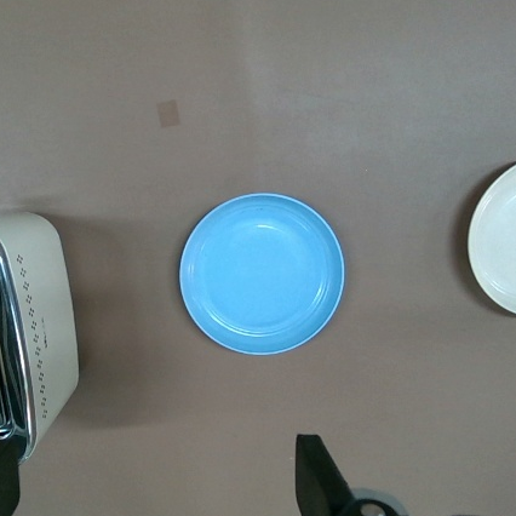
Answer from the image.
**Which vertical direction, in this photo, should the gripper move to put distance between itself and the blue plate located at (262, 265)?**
Down

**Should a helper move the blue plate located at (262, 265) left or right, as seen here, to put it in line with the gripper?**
Left

